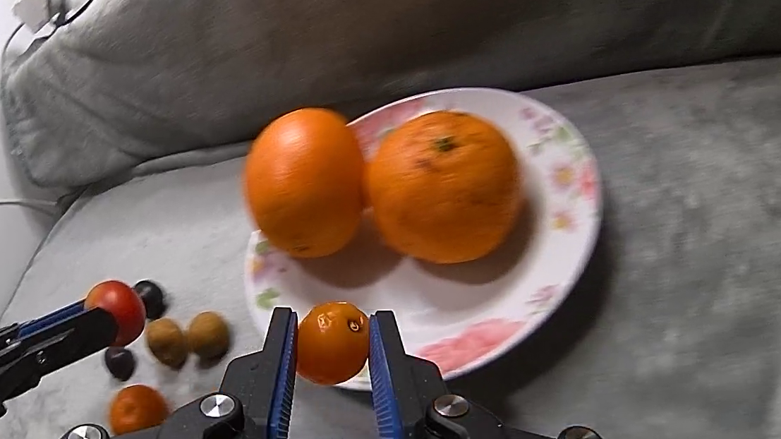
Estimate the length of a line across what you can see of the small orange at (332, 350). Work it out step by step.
Actual size: about 2.6 cm
Edges: (332, 385), (334, 302)
Size in pixels = sqrt((334 - 332)^2 + (385 - 302)^2) = 83 px
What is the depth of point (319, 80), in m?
0.304
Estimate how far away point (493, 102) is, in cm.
22.8
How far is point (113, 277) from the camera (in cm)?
35.7
